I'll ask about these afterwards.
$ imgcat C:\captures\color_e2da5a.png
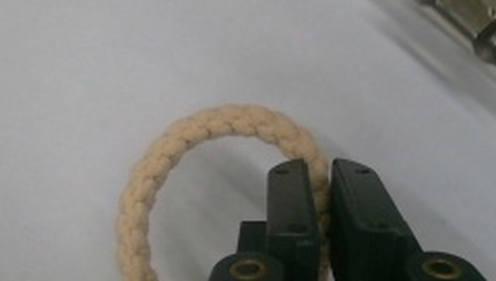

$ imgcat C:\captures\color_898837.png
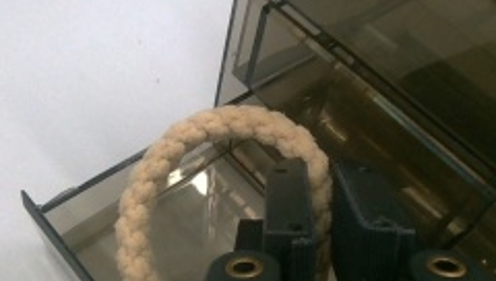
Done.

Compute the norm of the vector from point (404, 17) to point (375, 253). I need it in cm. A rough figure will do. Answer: approximately 5 centimetres
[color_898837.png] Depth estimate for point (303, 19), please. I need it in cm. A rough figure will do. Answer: approximately 11 centimetres
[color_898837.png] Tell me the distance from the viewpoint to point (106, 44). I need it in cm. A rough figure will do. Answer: approximately 19 centimetres
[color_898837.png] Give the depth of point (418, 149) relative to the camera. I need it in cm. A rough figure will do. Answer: approximately 10 centimetres
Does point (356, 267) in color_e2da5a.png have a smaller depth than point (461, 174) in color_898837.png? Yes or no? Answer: yes
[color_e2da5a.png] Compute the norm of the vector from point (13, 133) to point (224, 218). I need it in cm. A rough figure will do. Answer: approximately 7 centimetres
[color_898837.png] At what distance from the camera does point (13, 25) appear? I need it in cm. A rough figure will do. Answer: approximately 19 centimetres
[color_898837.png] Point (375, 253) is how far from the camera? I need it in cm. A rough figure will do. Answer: approximately 7 centimetres
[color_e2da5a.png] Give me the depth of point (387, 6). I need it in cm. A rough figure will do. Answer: approximately 14 centimetres
